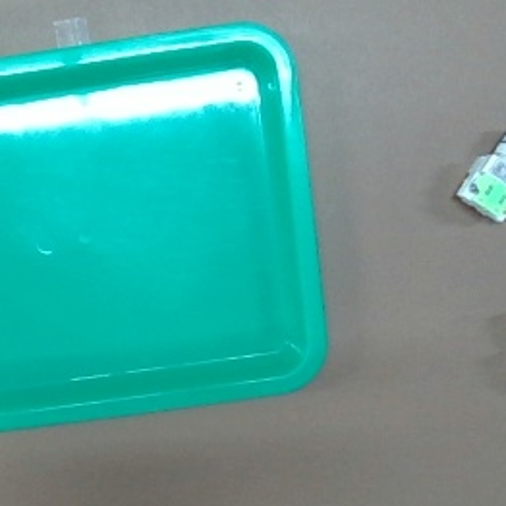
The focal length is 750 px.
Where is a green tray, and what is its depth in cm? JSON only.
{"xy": [80, 226], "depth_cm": 55.9}
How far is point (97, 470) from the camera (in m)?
0.60
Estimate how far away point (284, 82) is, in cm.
51.0
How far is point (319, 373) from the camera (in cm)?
57.8
